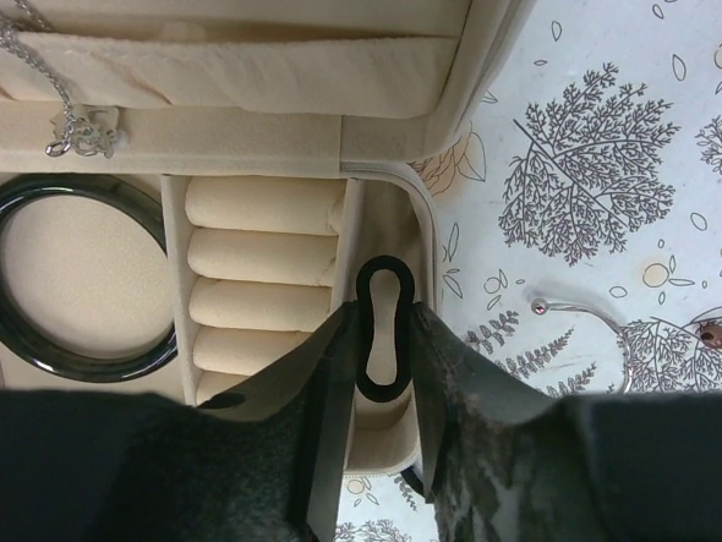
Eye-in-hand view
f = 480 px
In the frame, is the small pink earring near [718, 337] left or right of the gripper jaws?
right
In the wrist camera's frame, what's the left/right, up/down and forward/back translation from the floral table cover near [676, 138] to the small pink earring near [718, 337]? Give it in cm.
right: 2.5 cm, down: 6.6 cm, forward: 1.6 cm
